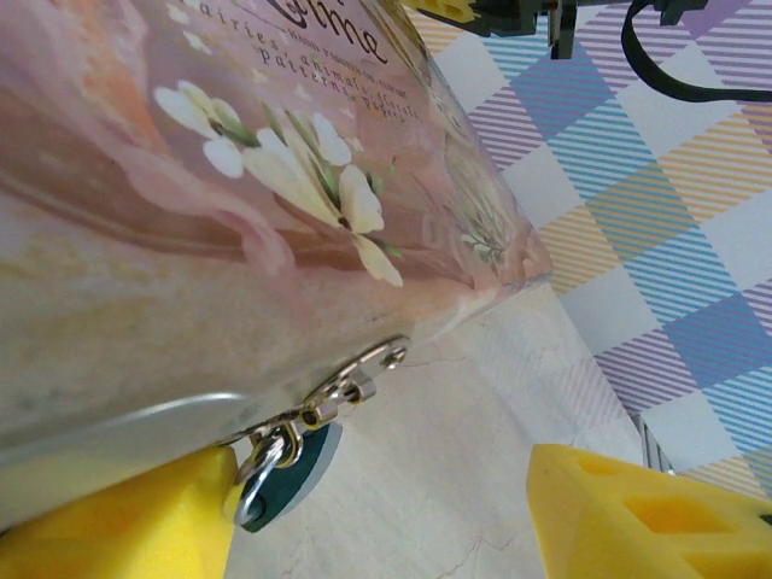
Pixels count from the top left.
<question>Is the silver hasp @ (362, 368) within 1 centimetre of the axis the gripper points along?
A) No
B) Yes</question>
<answer>A) No</answer>
<question>which way from the small dark green padlock @ (284, 477) is the gripper in the image, left or right?
A) left
B) right</question>
<answer>B) right</answer>
<question>If the robot picked up the silver hasp @ (362, 368) and carried it over to the small dark green padlock @ (284, 477), would it move up or down in the image?
A) up
B) down</question>
<answer>B) down</answer>
